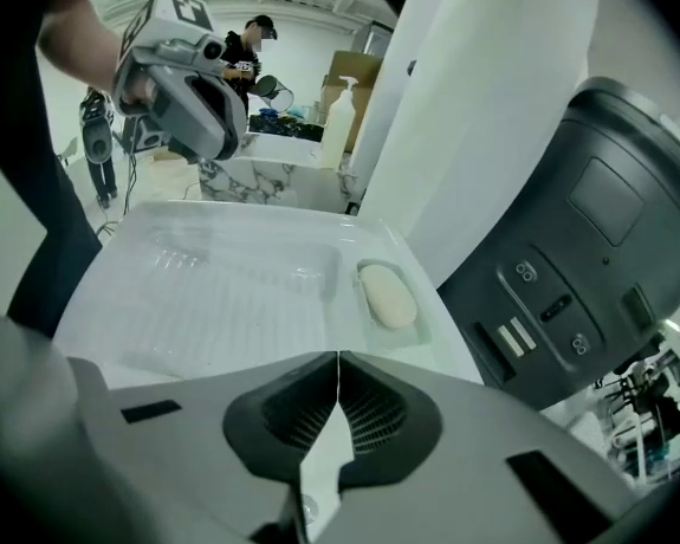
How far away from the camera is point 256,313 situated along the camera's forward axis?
217 millimetres

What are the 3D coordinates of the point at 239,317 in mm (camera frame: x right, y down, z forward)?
(-126, 58, 206)

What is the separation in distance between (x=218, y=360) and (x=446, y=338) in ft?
0.864

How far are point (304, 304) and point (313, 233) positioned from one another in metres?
0.117

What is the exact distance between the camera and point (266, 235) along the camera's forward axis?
0.267 m

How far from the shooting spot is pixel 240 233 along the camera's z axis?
0.255 m

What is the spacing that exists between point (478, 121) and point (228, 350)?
429 mm

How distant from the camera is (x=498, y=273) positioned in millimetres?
375

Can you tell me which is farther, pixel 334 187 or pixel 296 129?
pixel 296 129

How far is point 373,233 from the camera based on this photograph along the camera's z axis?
31.3 cm

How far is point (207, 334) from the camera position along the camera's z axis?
0.176m

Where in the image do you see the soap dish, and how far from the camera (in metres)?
(387, 297), 0.226 metres

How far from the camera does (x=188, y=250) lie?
0.702ft

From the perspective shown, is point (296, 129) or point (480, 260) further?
point (296, 129)

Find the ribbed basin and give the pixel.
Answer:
[201, 306]

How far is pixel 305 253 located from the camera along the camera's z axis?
0.925 feet

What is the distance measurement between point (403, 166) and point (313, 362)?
0.352 metres

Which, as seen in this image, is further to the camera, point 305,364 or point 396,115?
point 396,115

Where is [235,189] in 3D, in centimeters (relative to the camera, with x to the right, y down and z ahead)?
(-29.6, -23.0, 43.6)
